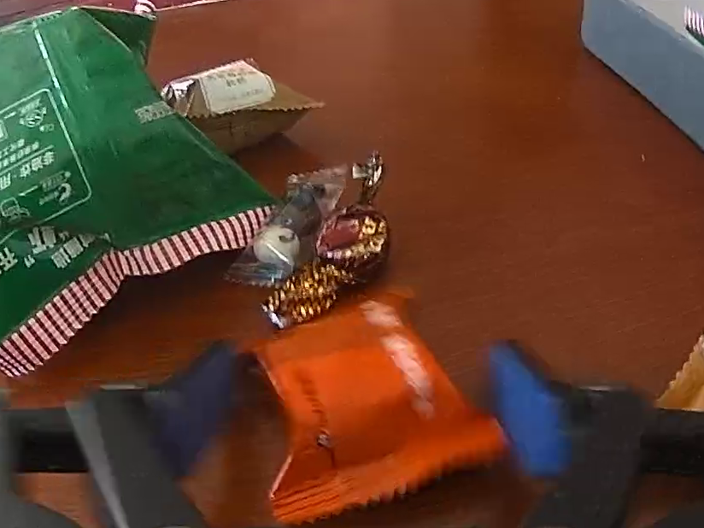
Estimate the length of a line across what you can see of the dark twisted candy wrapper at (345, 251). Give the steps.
Actual span ~ 2.1 cm
Edge pixels: (318, 234), (378, 273)
Span in pixels = sqrt((378 - 318)**2 + (273 - 234)**2) = 72 px
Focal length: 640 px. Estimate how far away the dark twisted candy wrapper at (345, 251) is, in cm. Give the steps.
Depth = focal length * actual span / span in pixels = 640 * 2.1 / 72 = 18.7 cm
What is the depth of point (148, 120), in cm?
17.4
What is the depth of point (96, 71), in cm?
17.2
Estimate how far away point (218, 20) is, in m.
0.384
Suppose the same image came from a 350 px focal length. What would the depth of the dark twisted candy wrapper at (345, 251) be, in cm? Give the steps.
Depth = focal length * actual span / span in pixels = 350 * 2.1 / 72 = 10.2 cm
